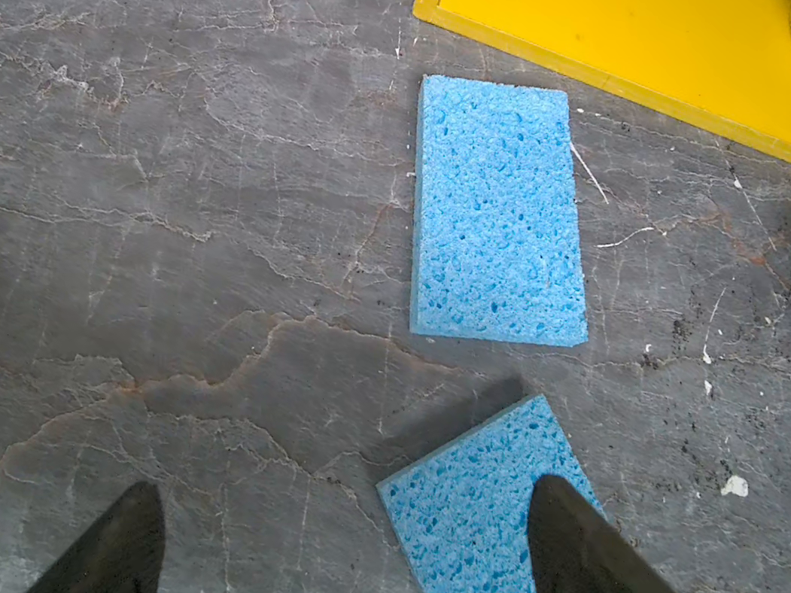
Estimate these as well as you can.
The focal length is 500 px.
Suppose the light blue sponge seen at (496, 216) was the goal and the gripper had been traveling to the left as the camera sees it. Has it overshot or stopped short?
Answer: overshot
From the wrist camera's view, if the gripper slides left, is it moving away from or toward the light blue sponge?
Answer: away from
